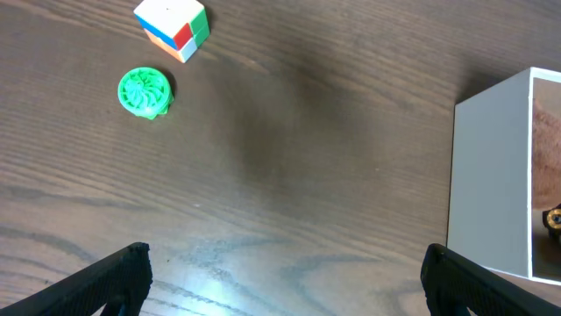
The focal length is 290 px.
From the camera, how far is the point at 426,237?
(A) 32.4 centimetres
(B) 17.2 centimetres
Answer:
(A) 32.4 centimetres
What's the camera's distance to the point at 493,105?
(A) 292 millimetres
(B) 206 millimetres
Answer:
(A) 292 millimetres
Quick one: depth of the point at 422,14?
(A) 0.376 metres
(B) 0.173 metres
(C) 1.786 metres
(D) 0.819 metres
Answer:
(A) 0.376 metres
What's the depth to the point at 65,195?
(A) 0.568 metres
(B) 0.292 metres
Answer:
(B) 0.292 metres
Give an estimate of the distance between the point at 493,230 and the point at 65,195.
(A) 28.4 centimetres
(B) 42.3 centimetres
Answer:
(B) 42.3 centimetres
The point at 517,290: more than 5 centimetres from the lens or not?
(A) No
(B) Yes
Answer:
(B) Yes
